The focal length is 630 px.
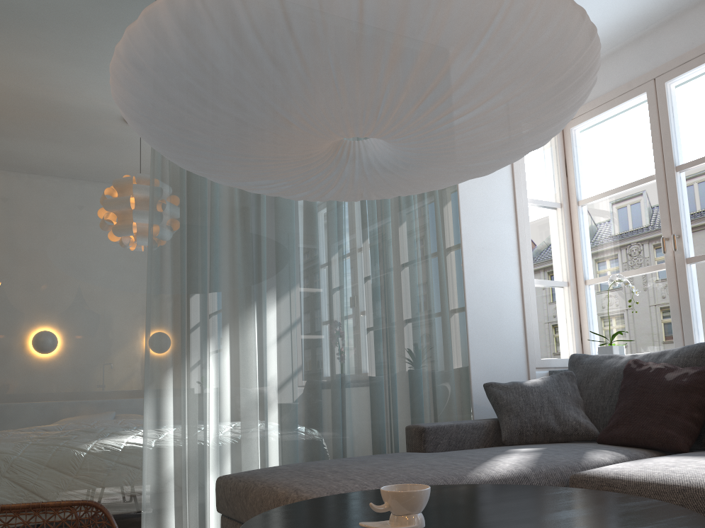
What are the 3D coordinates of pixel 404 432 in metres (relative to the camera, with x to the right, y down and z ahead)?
(0.27, 0.89, 3.25)

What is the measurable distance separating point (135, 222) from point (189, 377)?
0.72 m

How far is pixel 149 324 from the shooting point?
272 centimetres

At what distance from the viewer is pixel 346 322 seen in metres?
3.21

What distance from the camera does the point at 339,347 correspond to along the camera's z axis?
316 centimetres

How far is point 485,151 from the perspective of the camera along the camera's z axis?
6.65 ft

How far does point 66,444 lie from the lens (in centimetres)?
246

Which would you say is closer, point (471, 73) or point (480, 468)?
point (471, 73)

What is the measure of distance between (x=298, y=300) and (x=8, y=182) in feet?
4.42

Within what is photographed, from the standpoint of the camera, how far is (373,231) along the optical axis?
3.40 m

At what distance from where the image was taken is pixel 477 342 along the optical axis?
362 cm

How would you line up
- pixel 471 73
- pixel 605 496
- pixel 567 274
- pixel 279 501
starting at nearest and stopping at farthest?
pixel 605 496 → pixel 471 73 → pixel 279 501 → pixel 567 274

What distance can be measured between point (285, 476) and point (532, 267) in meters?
2.33

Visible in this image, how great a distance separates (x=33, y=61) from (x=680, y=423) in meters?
3.07

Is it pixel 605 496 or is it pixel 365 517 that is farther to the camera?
pixel 605 496

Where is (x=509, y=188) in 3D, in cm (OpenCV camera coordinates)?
(99, -47, 399)

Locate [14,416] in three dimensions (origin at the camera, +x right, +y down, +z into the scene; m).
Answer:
(-1.31, 0.59, 2.39)

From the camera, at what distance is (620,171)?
29632 mm

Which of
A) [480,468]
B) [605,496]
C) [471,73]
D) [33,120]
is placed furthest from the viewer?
[33,120]

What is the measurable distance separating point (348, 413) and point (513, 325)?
1257mm

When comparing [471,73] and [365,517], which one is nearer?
[365,517]

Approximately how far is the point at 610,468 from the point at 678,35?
2.69 m

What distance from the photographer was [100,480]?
8.17 feet
